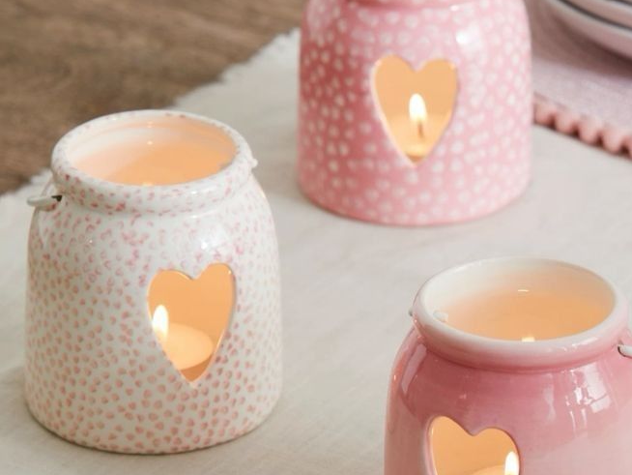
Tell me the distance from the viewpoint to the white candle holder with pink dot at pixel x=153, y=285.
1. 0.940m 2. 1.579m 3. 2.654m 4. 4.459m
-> 1
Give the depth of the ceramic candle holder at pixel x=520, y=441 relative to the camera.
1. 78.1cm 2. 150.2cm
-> 1
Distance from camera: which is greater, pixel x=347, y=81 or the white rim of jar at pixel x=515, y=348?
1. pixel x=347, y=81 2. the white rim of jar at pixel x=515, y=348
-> 1
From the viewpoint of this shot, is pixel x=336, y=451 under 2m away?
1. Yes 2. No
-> 1
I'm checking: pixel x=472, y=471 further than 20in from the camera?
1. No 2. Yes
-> 2
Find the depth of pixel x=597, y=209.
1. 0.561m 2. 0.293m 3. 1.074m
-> 3
